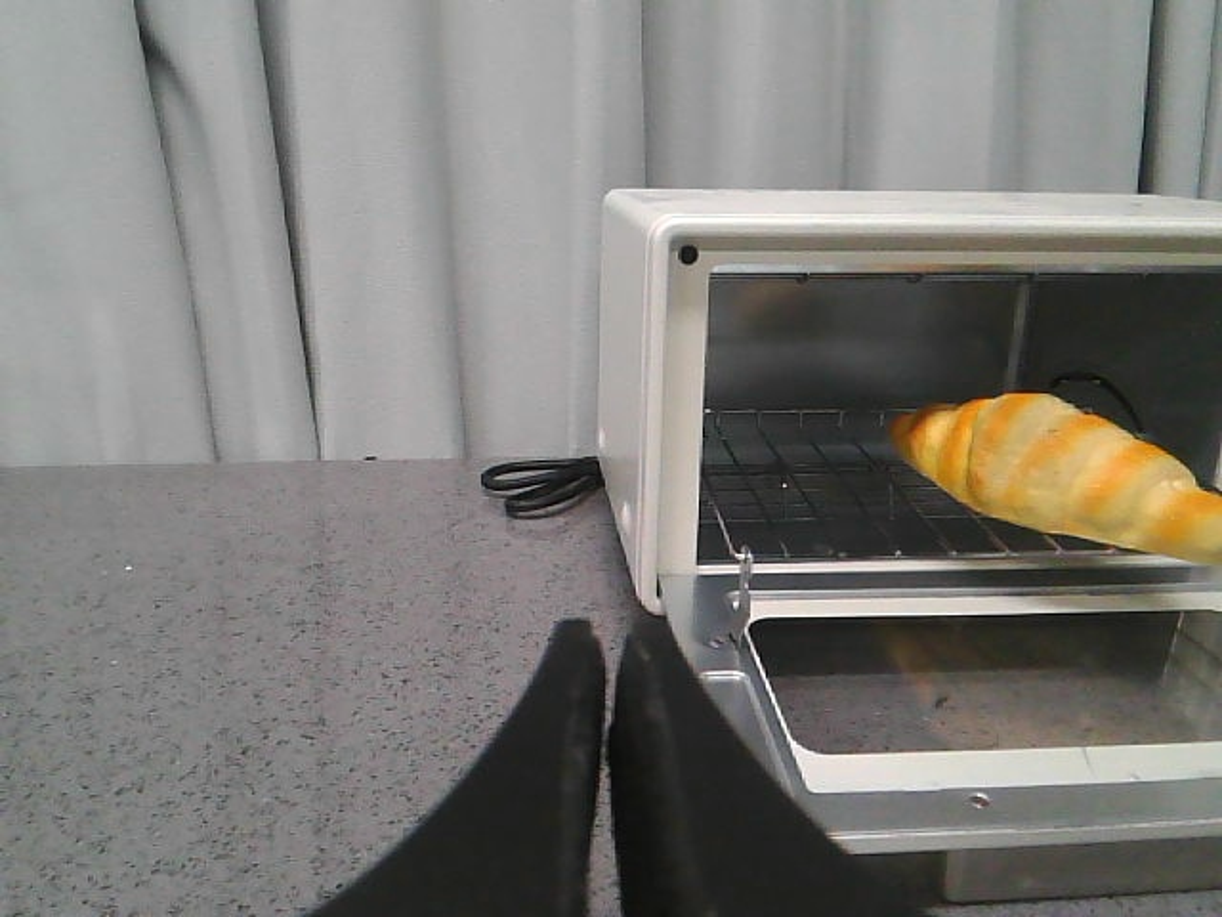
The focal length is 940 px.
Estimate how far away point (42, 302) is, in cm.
65.2
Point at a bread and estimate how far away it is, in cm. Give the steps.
Position in the image: (1033, 463)
Edge pixels: (1045, 532), (1080, 410)
Apparent size = sqrt((1080 - 1045)^2 + (532 - 410)^2) = 127 px
Physical size ≈ 5.5 cm
Depth = focal length * physical size / apparent size = 940 * 5.5 / 127 = 40.7 cm
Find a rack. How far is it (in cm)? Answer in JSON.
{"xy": [842, 505], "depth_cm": 56.2}
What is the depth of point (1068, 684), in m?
0.424
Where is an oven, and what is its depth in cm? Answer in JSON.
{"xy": [982, 696], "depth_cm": 41.6}
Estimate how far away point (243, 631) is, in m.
0.459
